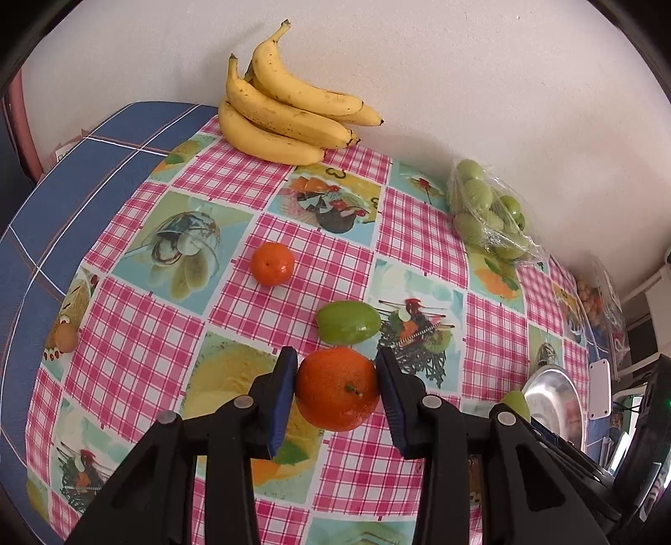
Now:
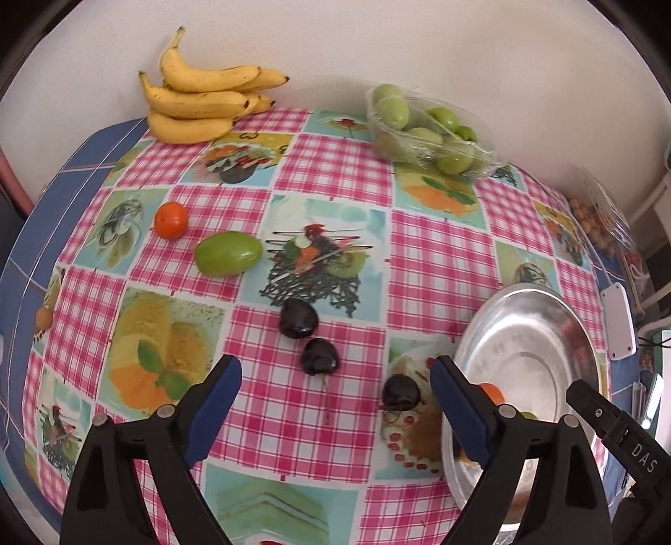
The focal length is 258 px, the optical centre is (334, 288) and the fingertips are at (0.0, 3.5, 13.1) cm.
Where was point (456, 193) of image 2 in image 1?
[507, 278]
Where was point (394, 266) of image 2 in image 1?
[468, 345]
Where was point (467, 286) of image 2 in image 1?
[509, 363]
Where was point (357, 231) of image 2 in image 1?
[444, 310]
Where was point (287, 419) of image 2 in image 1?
[390, 471]
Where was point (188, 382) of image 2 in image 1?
[299, 448]
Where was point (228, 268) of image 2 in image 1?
[353, 340]
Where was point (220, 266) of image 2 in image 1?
[348, 338]
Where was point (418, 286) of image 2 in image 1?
[481, 362]
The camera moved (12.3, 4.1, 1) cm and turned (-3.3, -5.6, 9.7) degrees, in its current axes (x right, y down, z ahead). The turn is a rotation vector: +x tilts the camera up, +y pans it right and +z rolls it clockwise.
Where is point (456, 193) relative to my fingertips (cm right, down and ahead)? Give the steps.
Same point in image 1: (507, 278)
Lens distortion: too large to triangulate
Depth ≈ 27.6 cm
Right of the camera ≈ 15.0 cm
Down from the camera ≈ -11.6 cm
From the fingertips = (right, down, depth) - fingertips = (15.0, -11.6, 27.6) - (0.0, 3.5, 13.1) = (15.0, -15.1, 14.5) cm
Between the fingers? no
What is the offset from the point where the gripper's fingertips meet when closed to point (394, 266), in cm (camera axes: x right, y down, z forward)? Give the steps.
Same point in image 1: (468, 345)
Lens distortion: too large to triangulate
Depth ≈ 22.6 cm
Right of the camera = (x - centre x) · depth / focal length = (394 - 334) · 22.6 / 258 = 5.3 cm
Down from the camera = (y - centre y) · depth / focal length = (266 - 288) · 22.6 / 258 = -1.9 cm
From the fingertips = (right, down, depth) - fingertips = (5.3, -1.9, 22.6) - (0.0, 3.5, 13.1) = (5.3, -5.4, 9.5) cm
Between the fingers? no
